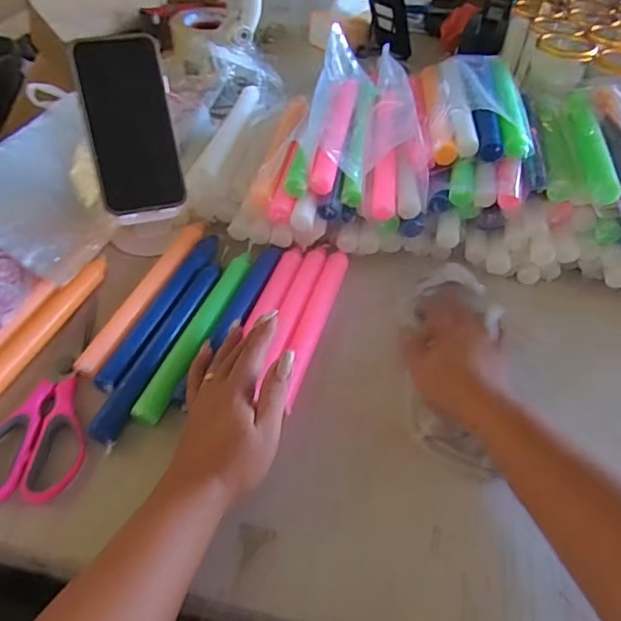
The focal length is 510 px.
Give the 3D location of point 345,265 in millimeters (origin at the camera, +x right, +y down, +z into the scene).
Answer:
(37, -47, 541)

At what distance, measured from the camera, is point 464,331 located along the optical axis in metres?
0.457

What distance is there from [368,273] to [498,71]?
0.313 m

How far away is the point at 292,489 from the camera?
391mm

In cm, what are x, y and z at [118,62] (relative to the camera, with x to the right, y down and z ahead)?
(-18.2, -23.5, 48.7)

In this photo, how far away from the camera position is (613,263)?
50.8 cm

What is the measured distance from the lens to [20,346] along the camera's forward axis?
0.454 metres

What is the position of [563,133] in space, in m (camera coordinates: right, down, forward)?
(0.279, -0.195, 0.566)

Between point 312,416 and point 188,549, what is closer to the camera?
point 188,549

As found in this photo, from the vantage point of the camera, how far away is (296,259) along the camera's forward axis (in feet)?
1.781

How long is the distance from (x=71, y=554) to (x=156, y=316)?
0.206 metres

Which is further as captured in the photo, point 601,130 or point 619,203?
point 601,130

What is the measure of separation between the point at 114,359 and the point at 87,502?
117 mm

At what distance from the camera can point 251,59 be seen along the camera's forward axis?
797 mm

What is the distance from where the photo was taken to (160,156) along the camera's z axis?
20.08 inches

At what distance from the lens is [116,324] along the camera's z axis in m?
0.471

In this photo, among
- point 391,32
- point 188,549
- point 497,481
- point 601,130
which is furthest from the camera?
point 391,32

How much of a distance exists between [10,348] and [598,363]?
0.524 metres

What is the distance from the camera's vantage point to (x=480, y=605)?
13.66 inches

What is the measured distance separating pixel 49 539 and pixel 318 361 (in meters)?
0.245

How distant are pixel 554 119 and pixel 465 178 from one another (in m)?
0.169

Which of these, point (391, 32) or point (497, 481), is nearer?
point (497, 481)

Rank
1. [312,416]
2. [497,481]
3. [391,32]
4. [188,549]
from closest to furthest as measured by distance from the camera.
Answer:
1. [188,549]
2. [497,481]
3. [312,416]
4. [391,32]
